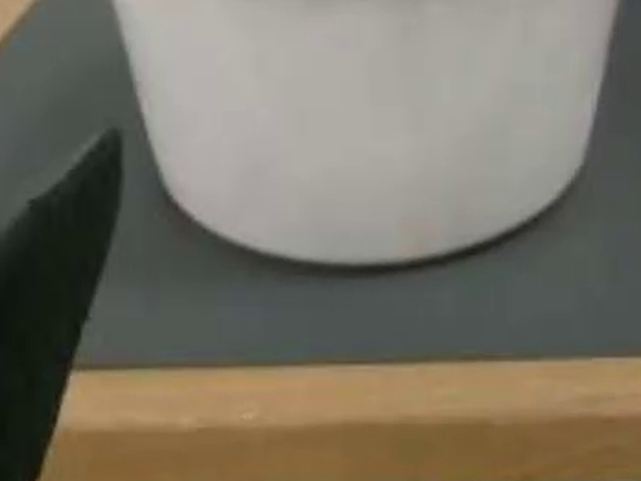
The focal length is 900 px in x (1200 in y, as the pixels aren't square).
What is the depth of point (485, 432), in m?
0.29
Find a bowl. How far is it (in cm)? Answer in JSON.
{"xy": [367, 17], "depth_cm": 28.5}
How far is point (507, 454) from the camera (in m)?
0.30
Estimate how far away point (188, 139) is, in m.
0.33
